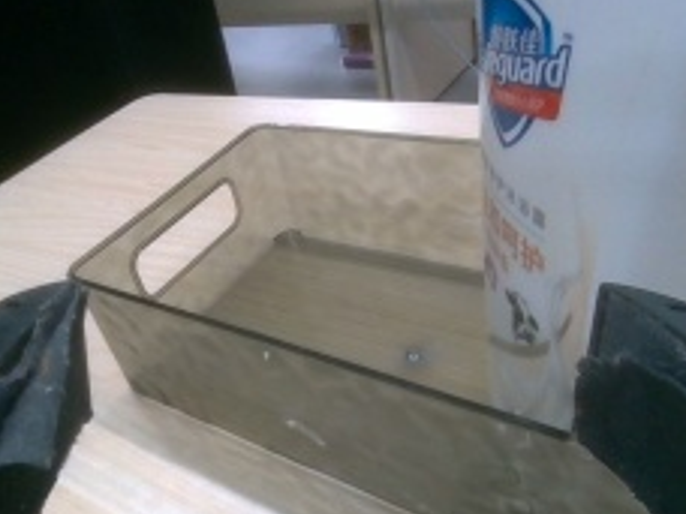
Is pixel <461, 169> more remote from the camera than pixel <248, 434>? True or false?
True
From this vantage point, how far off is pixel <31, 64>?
54.0 in
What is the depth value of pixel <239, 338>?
9.2 in
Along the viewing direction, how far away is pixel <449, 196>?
14.0 in
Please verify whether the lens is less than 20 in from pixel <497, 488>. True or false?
True
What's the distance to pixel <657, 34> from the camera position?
4.7 in
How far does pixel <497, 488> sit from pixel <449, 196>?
7.1 in
